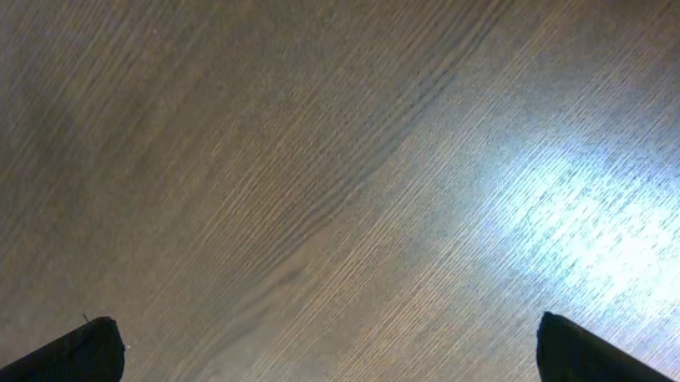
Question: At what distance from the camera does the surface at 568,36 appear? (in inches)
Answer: 10.7 inches

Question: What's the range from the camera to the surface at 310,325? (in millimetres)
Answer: 290 millimetres

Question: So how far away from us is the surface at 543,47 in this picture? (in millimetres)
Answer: 272 millimetres

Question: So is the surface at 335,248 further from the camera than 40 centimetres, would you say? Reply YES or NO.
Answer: NO

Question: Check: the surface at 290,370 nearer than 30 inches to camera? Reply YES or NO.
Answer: YES

